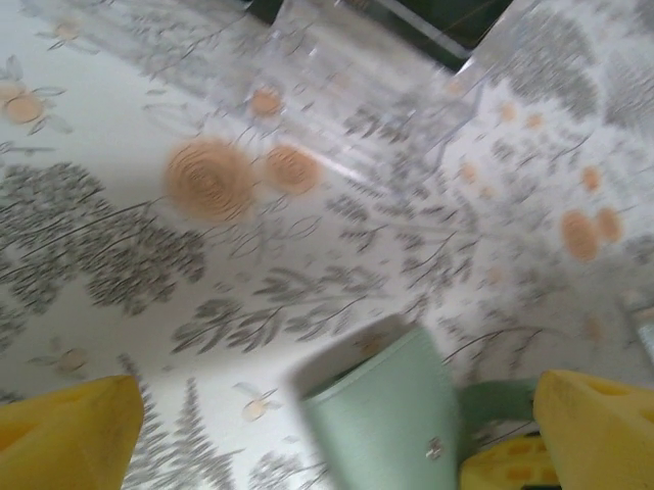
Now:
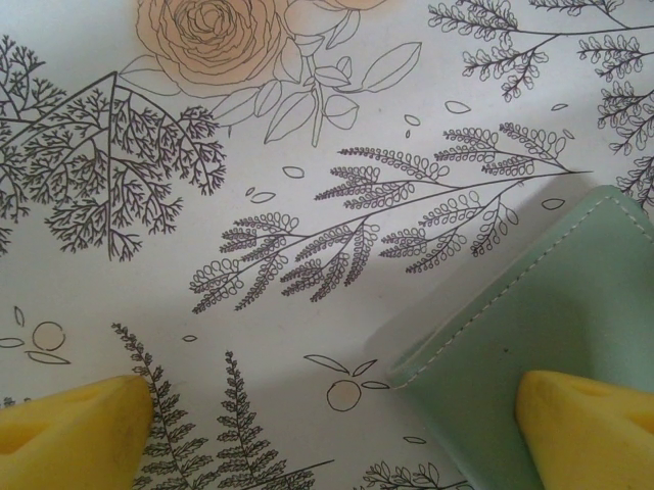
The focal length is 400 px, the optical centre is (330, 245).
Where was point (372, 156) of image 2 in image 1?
[287, 274]
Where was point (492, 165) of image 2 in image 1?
[348, 288]
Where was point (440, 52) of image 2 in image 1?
[329, 224]
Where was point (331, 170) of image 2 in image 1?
[264, 279]
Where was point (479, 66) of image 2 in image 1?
[348, 235]
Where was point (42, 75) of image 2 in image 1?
[101, 196]
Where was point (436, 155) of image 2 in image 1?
[320, 278]
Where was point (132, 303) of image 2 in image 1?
[134, 343]
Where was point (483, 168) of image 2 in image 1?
[343, 289]
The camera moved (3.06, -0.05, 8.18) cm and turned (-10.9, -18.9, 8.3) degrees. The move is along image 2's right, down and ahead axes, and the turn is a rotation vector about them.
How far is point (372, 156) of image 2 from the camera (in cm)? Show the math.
Same point in image 1: (287, 274)
Lens distortion: small
Without the rotation = (287, 274) rotated by (10.9, 18.9, -8.3) degrees = (420, 193)
Parallax in x = 420 - 372 = 48 px
Pixels from centre = 420 - 330 = 90 px
Depth = (focal length · move right - pixels from centre · move ahead) / parallax = (400 · 3.06 - 90 · 8.18) / 48 = (1224 - 736.2) / 48 = 487.8 / 48 = 10.2 cm
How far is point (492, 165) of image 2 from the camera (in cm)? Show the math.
Same point in image 1: (348, 288)
Lens distortion: small
Without the rotation = (348, 288) rotated by (10.9, 18.9, -8.3) degrees = (488, 198)
Parallax in y = 198 - 165 = 33 px
Pixels from centre = 198 - 245 = -47 px
Depth = (focal length · move down - pixels from centre · move ahead) / parallax = (400 · (-0.05) - (-47) · 8.18) / 33 = (-20 - (-384.46)) / 33 = 364.46 / 33 = 11.0 cm
